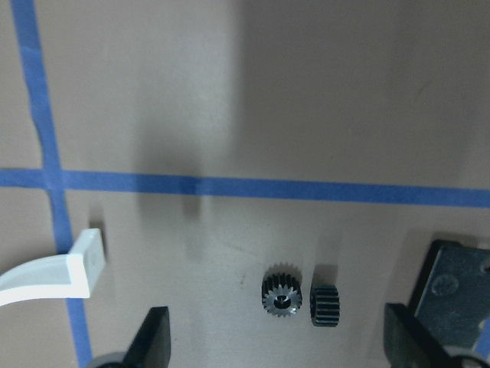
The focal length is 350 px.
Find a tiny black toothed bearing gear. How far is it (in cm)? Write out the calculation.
Position in the image: (324, 295)
Endpoints: (325, 285), (325, 326)
Span in pixels = 326 − 285 = 41 px
Real span ≈ 2.0 cm
Depth = focal length × real span / span in pixels = 350 × 2.0 / 41 = 17.1 cm
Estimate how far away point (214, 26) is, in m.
0.15
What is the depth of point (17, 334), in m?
0.21
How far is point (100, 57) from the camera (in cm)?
15.3
